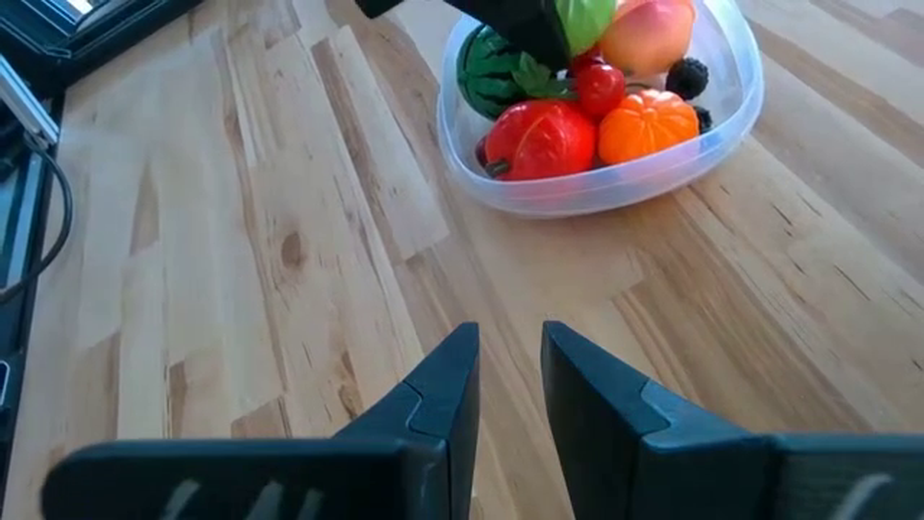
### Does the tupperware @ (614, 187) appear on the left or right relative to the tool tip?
right

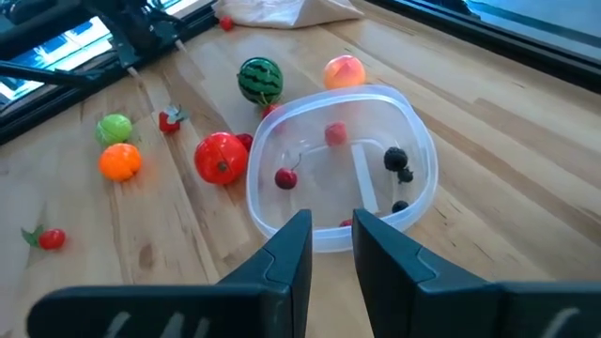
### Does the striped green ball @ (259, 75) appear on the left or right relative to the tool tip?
left

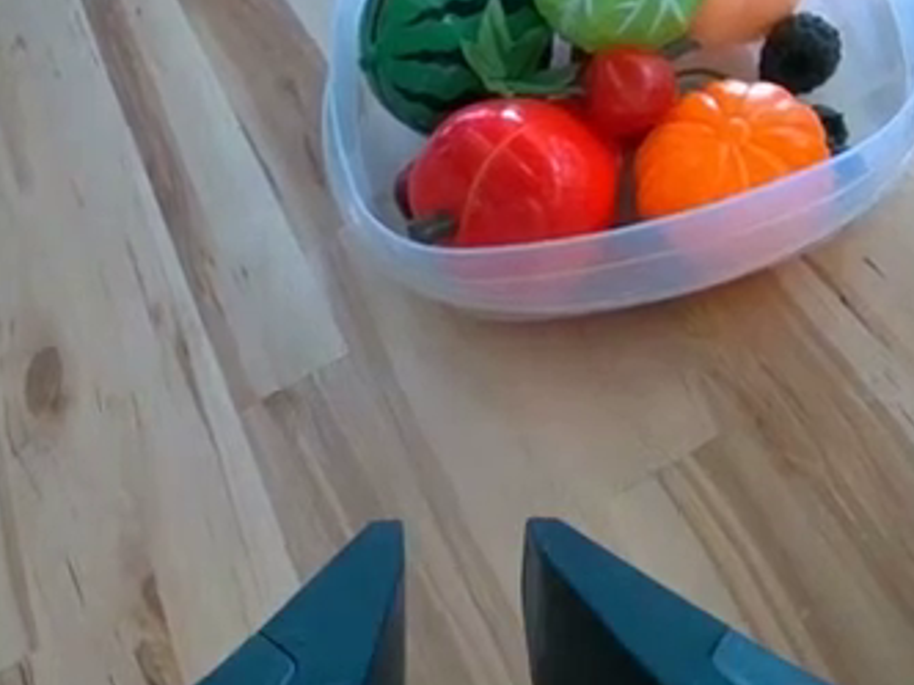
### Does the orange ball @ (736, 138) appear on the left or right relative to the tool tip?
right

